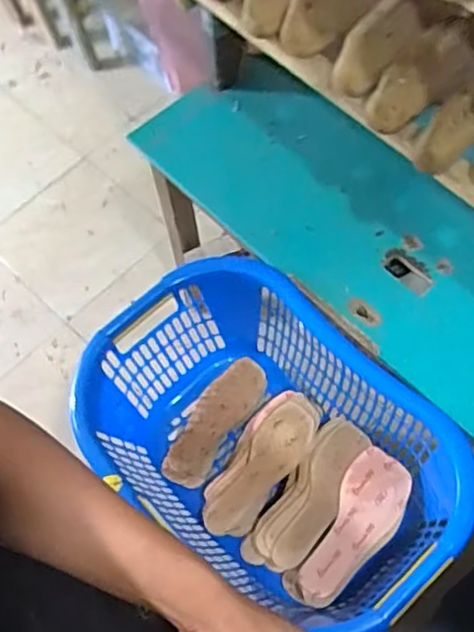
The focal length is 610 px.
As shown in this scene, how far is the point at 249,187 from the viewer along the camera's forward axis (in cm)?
113.8

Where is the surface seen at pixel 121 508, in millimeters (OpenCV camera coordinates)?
(-83, 138, 427)

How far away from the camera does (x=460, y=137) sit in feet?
2.45

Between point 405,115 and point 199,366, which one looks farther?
point 199,366

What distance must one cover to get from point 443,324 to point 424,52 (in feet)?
1.23

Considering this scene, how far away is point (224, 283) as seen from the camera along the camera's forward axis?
1.03m

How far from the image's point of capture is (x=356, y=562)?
0.87 metres

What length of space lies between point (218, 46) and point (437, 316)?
0.62m

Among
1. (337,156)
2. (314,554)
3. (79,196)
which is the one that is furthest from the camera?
(79,196)

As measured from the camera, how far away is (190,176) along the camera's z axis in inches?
45.71

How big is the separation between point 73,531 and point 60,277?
1488mm

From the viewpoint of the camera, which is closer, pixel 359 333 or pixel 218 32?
pixel 359 333

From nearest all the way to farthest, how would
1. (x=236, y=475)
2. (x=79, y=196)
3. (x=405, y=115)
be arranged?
(x=405, y=115)
(x=236, y=475)
(x=79, y=196)

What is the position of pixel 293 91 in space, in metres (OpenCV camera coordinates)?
(0.109, -0.402, 1.206)

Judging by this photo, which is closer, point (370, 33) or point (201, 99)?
point (370, 33)

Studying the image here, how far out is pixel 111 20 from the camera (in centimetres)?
220.8

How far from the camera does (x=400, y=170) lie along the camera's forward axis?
1.09 meters

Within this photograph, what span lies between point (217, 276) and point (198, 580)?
646mm

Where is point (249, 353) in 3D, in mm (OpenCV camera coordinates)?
(24, 75, 1164)

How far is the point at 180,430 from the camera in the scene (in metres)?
1.12

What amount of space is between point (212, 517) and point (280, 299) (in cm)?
36.6

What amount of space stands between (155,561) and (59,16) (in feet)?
7.41

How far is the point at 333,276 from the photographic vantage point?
0.99 metres
